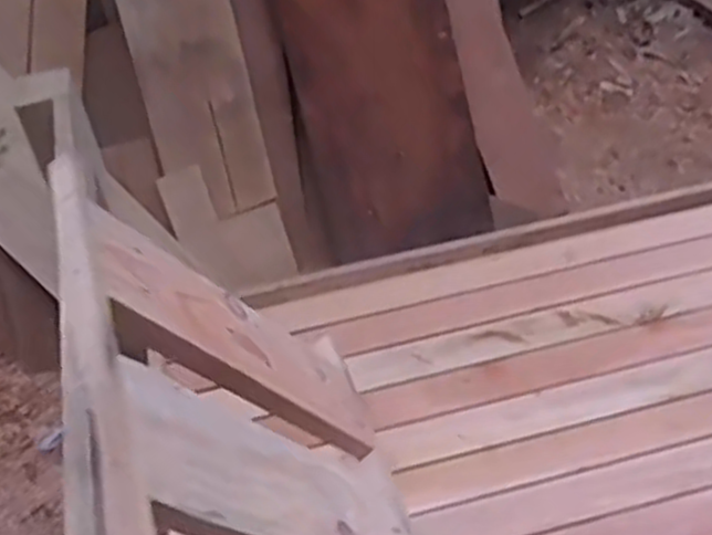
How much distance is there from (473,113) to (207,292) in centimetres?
128.4

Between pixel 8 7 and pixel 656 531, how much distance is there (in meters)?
1.407

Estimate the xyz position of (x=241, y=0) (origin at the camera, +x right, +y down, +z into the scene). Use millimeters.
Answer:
(-225, -523, 1680)

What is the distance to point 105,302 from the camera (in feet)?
1.765

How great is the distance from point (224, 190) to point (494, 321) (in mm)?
662

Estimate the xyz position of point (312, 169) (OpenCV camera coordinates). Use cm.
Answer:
(-9.4, -20.9, 182.2)

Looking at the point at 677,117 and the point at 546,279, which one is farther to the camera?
the point at 677,117

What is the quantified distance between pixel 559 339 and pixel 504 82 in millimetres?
722

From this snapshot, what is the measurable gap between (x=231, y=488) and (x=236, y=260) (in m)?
1.291

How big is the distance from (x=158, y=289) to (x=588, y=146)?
68.46 inches

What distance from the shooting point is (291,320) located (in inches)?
55.15

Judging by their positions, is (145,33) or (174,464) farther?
(145,33)

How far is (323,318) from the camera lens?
1.410 meters

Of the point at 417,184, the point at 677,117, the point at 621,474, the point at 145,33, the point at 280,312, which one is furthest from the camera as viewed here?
the point at 677,117

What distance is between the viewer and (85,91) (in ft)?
5.421

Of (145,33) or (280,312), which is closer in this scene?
(280,312)

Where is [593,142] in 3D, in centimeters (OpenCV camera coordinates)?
(60.2, -31.8, 218.0)

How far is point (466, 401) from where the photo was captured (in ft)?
4.292

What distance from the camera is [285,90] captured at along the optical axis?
1.768 metres

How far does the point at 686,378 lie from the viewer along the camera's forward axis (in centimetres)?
134.6

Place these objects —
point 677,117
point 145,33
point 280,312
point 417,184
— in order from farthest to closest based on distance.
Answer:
point 677,117 > point 417,184 > point 145,33 > point 280,312

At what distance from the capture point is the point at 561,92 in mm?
2314

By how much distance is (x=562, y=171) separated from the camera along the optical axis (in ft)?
6.580
